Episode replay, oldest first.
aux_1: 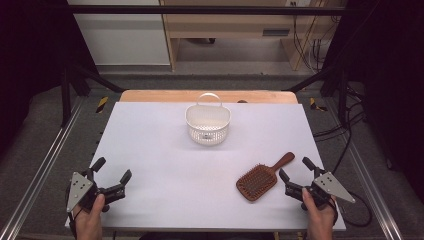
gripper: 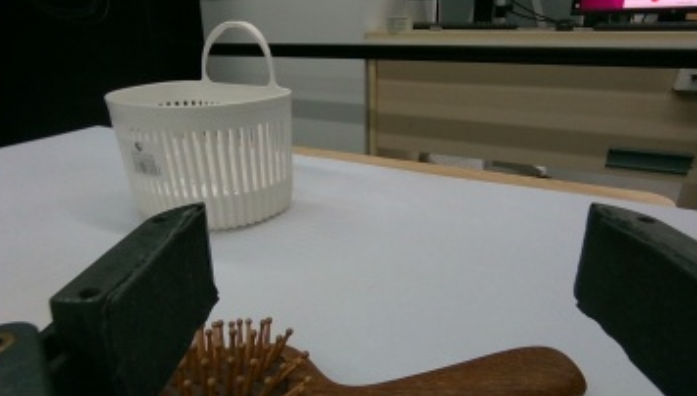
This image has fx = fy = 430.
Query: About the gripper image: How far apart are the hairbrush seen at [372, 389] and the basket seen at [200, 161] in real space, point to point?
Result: 0.22 m
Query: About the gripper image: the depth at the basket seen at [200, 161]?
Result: 0.32 m
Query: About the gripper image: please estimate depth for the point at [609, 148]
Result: 1.28 m
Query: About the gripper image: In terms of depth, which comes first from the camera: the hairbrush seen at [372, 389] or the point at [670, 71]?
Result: the hairbrush seen at [372, 389]
